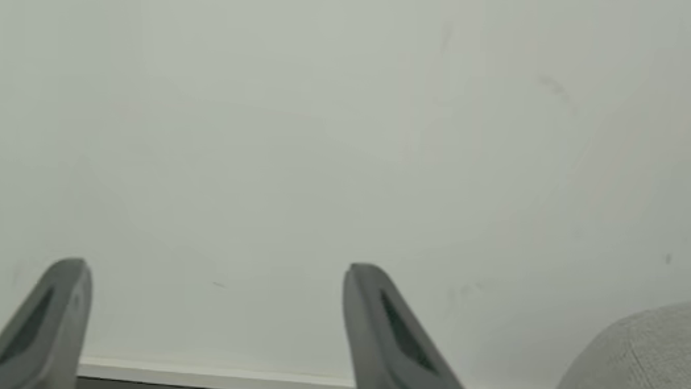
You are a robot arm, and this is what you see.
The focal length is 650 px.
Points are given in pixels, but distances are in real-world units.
Based on this photo, what's the distance between the spot at x=17, y=198 and the spot at x=658, y=215? 71.6 cm.
Determine whether the spot at x=605, y=116 is located at a distance greater than 110 cm from the camera. (Y/N) N.
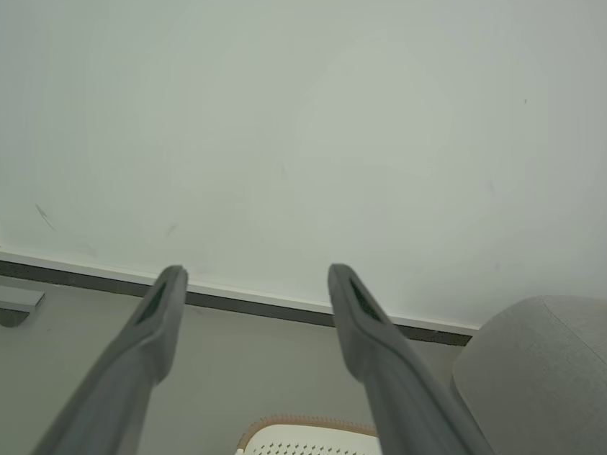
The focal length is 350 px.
Based on this photo, what's the distance between the spot at x=521, y=112 and the spot at x=50, y=60? 85.7 cm.
Determine whether the spot at x=214, y=148 is located at a distance greater than 110 cm from the camera. (Y/N) N.
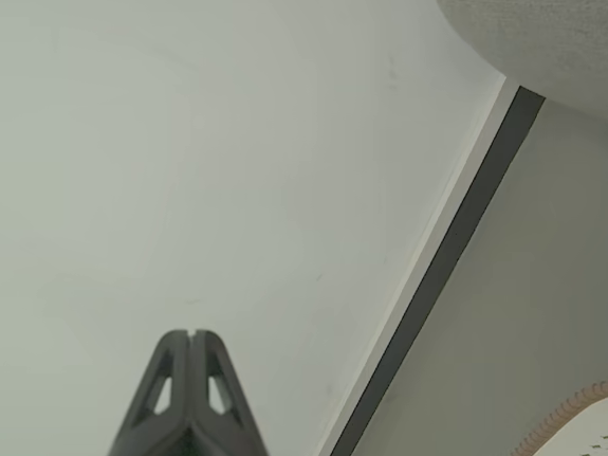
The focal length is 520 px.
Based on this photo, what's the distance between the spot at x=370, y=269 and the spot at x=486, y=48? 43.9 cm.
Determine whether the spot at x=144, y=233 is located at a distance greater than 100 cm from the camera. (Y/N) N.
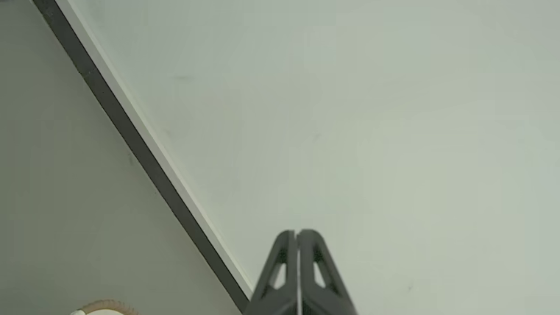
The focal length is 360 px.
Based on this photo, what's the distance between the spot at x=146, y=148 and the spot at x=25, y=299? 38.4 cm.
Determine whether the spot at x=354, y=121 is located at a distance greater than 52 cm from the camera. (Y/N) Y.
